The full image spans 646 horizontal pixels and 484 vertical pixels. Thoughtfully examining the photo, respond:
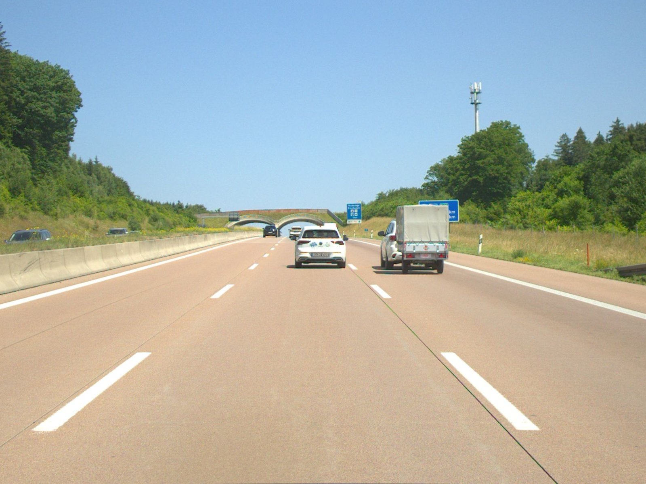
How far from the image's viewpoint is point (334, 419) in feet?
34.7

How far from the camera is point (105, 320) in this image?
2055cm

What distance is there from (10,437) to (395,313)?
13.1 metres

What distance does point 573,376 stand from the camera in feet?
44.2

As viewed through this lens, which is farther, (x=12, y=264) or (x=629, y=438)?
(x=12, y=264)

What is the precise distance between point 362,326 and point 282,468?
1123cm

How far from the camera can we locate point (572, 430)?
10021 mm

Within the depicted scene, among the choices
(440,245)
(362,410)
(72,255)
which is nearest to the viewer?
(362,410)

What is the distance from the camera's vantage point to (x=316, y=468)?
8.49 meters

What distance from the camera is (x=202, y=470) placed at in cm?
845

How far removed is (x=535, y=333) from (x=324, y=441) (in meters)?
9.64

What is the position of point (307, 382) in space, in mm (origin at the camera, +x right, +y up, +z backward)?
(-142, -1303, -12948)

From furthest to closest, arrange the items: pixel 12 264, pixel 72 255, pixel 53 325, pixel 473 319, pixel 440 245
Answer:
pixel 440 245
pixel 72 255
pixel 12 264
pixel 473 319
pixel 53 325

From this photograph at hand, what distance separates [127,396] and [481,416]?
122 inches

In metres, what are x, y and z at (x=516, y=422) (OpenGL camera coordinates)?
(1.46, -1.35, -10.46)

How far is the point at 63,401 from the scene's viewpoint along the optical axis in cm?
1157

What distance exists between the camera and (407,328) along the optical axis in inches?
762

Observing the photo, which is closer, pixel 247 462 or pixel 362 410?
pixel 247 462

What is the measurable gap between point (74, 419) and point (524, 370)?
525 cm

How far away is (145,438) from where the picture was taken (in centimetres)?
958

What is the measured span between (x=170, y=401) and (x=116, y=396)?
23.1 inches

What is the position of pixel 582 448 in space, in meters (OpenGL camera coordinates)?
(1.75, -1.38, -9.31)
